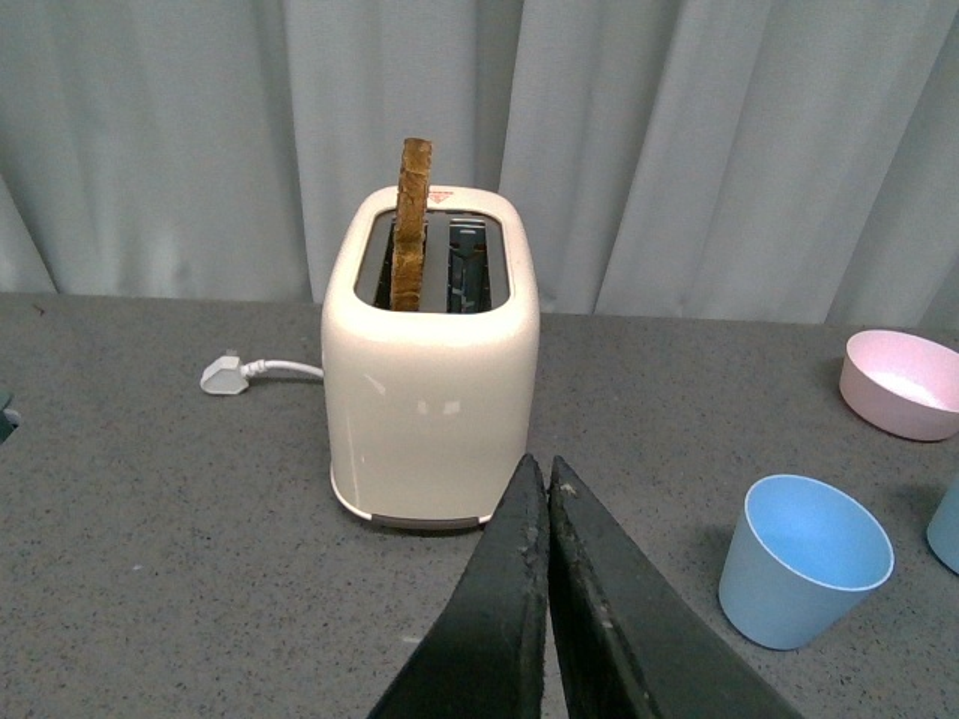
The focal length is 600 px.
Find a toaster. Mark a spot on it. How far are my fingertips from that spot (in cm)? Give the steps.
Where the fingertips would meet: pixel (539, 476), depth ≈ 10.2 cm
Toaster: pixel (433, 390), depth ≈ 32.9 cm
Ahead = object depth - fingertip depth = 32.9 - 10.2 = 22.7 cm
Right of the fingertips ≈ -3.5 cm
Down from the fingertips ≈ -0.6 cm
Total distance = sqrt(ahead^2 + right^2 + down^2) = sqrt(22.7^2 + (-3.5)^2 + (-0.6)^2) = 23.0 cm
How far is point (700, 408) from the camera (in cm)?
53.7
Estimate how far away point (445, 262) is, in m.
0.383
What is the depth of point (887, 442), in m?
0.517
